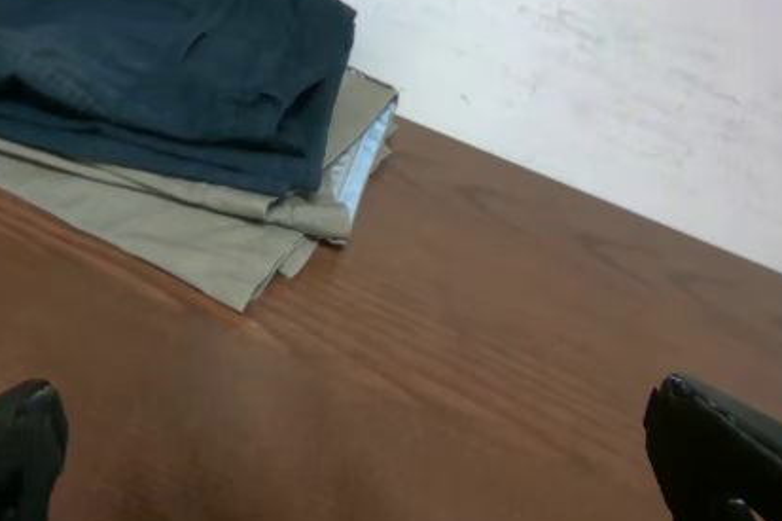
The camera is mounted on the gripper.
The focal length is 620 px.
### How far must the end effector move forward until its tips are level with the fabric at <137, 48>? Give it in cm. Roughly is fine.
35 cm

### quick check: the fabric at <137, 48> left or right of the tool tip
Left

